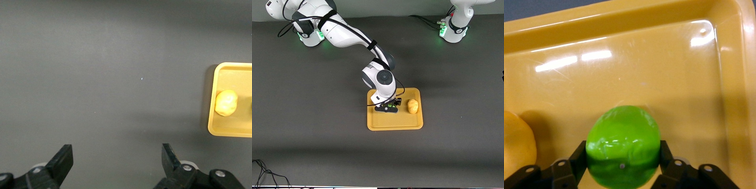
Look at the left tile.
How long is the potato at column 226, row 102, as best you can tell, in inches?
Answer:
3.7 in.
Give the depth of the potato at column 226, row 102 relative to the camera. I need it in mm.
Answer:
512 mm.
